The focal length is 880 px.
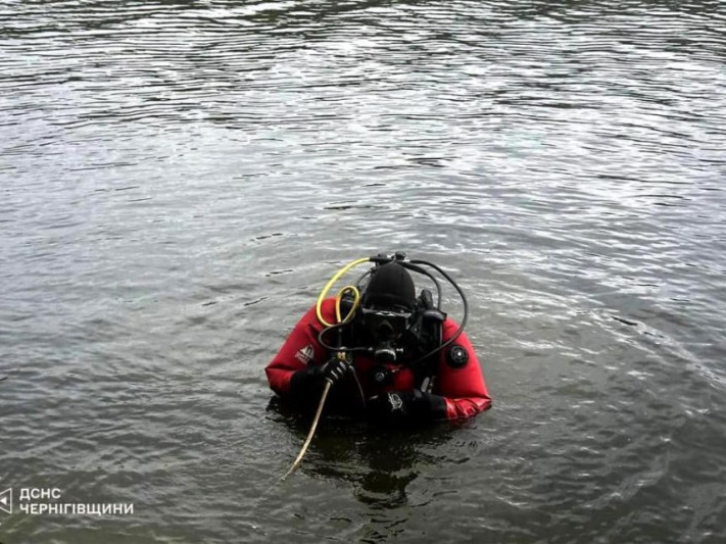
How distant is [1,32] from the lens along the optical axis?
75.9 feet

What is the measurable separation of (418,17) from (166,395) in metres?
20.7

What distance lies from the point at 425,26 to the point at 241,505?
67.7 ft

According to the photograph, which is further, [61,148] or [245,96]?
[245,96]

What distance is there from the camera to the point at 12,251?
10213mm

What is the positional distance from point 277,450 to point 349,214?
5432 mm

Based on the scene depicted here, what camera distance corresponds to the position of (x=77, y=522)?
5730 mm

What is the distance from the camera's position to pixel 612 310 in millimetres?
8802

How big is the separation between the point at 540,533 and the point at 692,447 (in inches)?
65.1

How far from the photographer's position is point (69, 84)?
18152 millimetres

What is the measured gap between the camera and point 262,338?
328 inches

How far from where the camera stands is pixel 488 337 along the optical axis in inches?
328

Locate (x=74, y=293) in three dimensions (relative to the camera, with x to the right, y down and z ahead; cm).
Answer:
(-303, 23, 916)

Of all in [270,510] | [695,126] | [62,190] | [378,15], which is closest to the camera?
[270,510]

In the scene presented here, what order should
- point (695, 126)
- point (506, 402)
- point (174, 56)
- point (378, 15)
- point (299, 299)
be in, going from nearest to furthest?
point (506, 402), point (299, 299), point (695, 126), point (174, 56), point (378, 15)

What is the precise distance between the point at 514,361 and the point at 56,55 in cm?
1663

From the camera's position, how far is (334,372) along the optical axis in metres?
6.23

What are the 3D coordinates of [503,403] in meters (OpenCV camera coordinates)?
(1.15, 1.08, 7.20)

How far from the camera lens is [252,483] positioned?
612 cm

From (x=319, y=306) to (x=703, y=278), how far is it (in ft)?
16.5

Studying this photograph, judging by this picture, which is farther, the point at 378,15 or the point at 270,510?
the point at 378,15

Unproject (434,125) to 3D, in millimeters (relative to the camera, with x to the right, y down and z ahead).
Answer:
(1264, -2601, 15523)

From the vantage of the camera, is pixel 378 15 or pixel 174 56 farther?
pixel 378 15
